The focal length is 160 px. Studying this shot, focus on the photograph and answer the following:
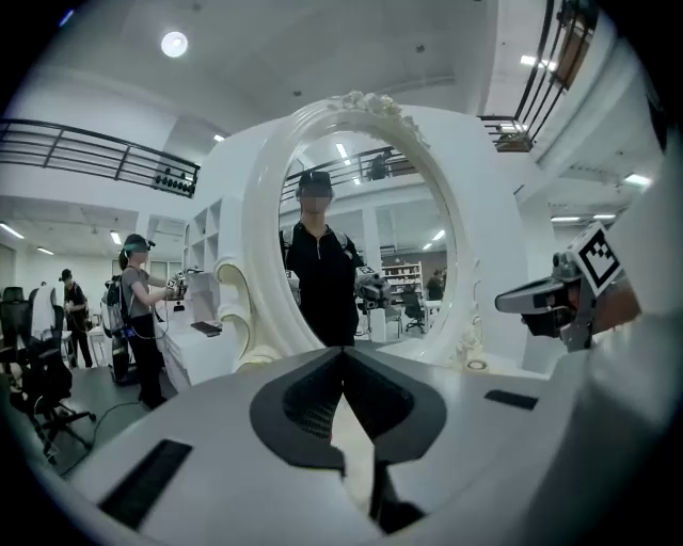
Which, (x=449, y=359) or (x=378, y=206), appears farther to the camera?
(x=378, y=206)

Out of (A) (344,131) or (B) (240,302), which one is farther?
(A) (344,131)

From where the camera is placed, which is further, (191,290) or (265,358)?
(191,290)

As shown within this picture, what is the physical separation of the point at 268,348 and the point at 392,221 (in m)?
3.090

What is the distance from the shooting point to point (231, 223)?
1.147 m

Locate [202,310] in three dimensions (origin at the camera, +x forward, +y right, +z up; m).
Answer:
(1.327, -1.419, -0.408)

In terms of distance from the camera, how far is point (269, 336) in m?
0.187

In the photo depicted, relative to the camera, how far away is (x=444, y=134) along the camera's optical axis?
1.443 ft

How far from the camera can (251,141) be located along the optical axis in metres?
1.418

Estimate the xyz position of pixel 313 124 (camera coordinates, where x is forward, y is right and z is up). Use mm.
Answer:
(230, -50, 268)

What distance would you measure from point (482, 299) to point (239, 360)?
614mm

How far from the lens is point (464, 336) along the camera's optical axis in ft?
1.179

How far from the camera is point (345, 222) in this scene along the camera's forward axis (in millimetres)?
3150

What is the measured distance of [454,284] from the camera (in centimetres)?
38.7

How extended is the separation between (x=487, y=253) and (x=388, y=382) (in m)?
0.588

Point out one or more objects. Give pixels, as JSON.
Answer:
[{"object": "mirror", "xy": [351, 246]}]

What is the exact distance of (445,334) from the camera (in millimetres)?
339

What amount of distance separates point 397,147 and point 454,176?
0.696 ft
